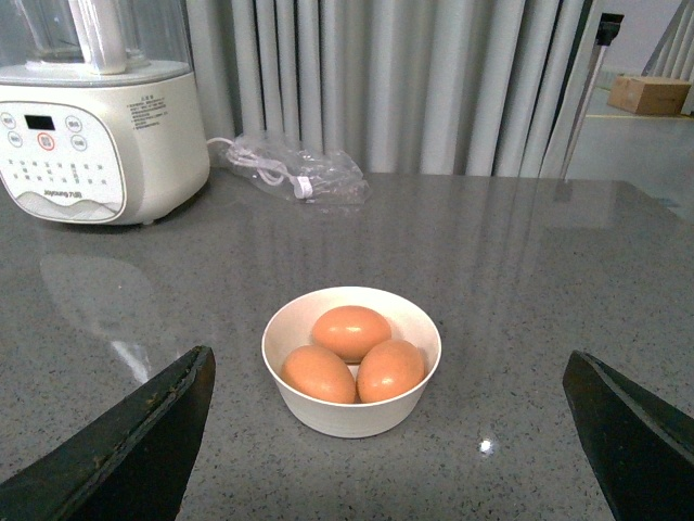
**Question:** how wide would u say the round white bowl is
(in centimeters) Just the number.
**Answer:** 11.5

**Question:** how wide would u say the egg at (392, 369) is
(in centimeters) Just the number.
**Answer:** 4.5

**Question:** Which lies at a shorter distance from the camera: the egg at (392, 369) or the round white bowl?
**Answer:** egg

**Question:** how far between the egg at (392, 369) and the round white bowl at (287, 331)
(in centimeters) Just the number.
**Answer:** 8.9

